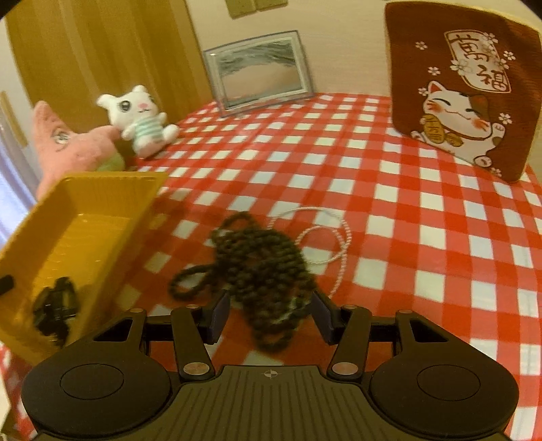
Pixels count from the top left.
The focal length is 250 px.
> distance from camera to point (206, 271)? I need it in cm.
23.3 centimeters
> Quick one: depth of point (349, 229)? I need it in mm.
239 millimeters
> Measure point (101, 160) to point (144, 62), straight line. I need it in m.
0.317 meters
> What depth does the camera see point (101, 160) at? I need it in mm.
350 millimeters
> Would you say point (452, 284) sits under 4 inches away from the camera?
No
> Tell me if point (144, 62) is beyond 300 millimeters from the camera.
Yes
